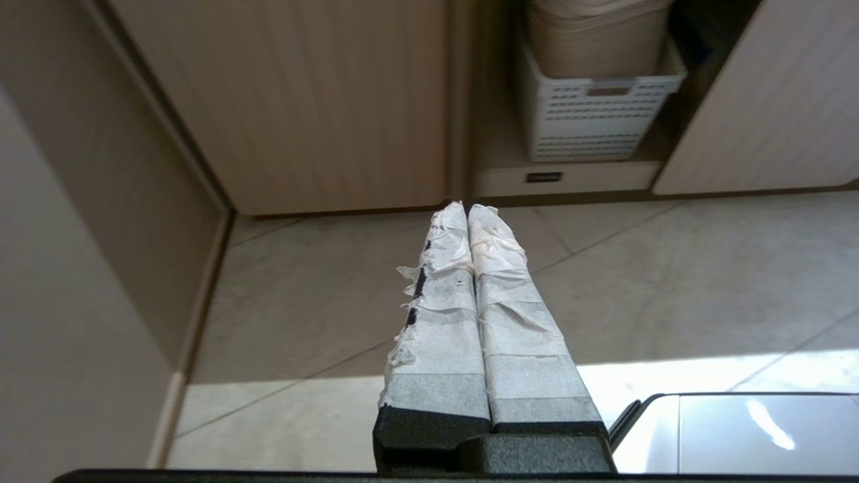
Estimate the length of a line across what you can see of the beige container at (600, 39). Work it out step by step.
Real span ≈ 22.6 cm
Opposite edges: (530, 39), (663, 39)
Apparent span = 663 − 530 = 133 px
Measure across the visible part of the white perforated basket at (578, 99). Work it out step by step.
Real span ≈ 26.4 cm
Opposite edges: (520, 101), (666, 97)
Apparent span = √((666 − 520)² + (101 − 97)²) = 146 px
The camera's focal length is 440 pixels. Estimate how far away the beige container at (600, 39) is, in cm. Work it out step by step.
Distance = focal length × real span / apparent span = 440 × 22.6 / 133 = 74.8 cm
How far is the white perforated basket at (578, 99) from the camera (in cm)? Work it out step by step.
Distance = focal length × real span / apparent span = 440 × 26.4 / 146 = 79.6 cm
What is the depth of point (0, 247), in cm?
42.6
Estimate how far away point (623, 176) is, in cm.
87.7
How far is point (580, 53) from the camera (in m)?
0.727
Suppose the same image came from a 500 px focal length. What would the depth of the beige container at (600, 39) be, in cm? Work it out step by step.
Distance = focal length × real span / apparent span = 500 × 22.6 / 133 = 85.0 cm
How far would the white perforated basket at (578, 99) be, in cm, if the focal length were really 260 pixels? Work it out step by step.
Distance = focal length × real span / apparent span = 260 × 26.4 / 146 = 47.0 cm
